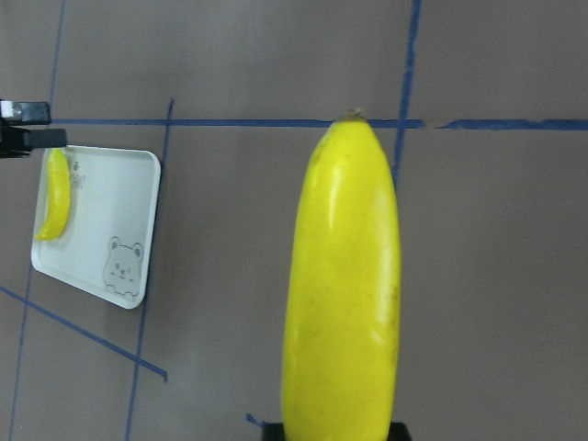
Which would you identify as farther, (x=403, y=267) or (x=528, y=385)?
(x=403, y=267)

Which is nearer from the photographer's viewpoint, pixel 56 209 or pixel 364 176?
pixel 364 176

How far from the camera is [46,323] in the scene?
883 millimetres

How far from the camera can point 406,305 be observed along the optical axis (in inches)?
18.17

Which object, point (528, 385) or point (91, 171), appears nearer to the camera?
point (528, 385)

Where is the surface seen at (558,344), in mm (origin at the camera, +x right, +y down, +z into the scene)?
(237, 114, 382)

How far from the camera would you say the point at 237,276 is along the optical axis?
598 millimetres

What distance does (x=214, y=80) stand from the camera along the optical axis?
0.648 m

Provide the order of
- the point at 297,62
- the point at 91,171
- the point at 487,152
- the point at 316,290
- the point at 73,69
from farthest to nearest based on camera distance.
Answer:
1. the point at 73,69
2. the point at 91,171
3. the point at 297,62
4. the point at 487,152
5. the point at 316,290

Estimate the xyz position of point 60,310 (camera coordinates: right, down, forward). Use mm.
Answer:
(-473, 183, 855)

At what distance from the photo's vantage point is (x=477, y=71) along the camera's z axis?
0.434 m

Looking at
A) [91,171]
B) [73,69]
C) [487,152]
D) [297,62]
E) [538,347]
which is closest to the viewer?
[538,347]

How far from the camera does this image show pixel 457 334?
43.0cm

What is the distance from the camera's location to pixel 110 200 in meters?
0.778

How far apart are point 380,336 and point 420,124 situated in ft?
1.244

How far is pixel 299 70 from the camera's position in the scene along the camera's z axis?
55.9 cm

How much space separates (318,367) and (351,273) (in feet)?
0.100

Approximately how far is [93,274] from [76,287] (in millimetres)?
49

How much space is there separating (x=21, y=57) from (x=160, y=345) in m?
0.823

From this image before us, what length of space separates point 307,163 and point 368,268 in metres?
0.421

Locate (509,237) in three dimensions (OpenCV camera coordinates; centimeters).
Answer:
(20.6, 1.8, 40.9)

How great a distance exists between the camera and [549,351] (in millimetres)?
385

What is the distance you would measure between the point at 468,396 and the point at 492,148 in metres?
0.248
